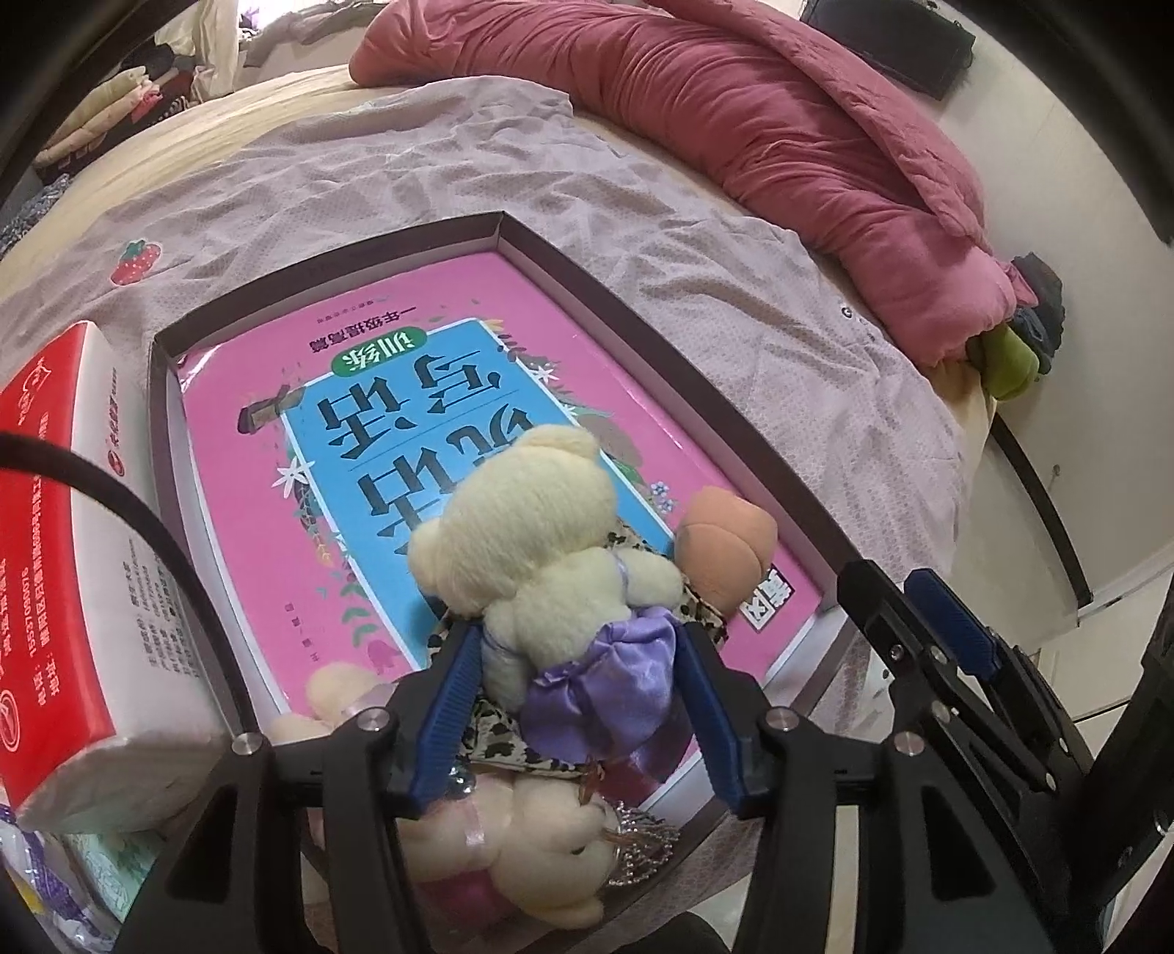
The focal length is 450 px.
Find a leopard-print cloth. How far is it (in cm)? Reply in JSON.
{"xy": [491, 740], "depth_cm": 10.5}
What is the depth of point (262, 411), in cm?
16.7
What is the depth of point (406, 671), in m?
0.138
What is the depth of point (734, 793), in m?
0.062
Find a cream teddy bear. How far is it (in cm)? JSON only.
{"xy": [515, 551], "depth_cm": 10.8}
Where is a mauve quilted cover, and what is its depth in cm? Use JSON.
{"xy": [845, 173], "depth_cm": 32.8}
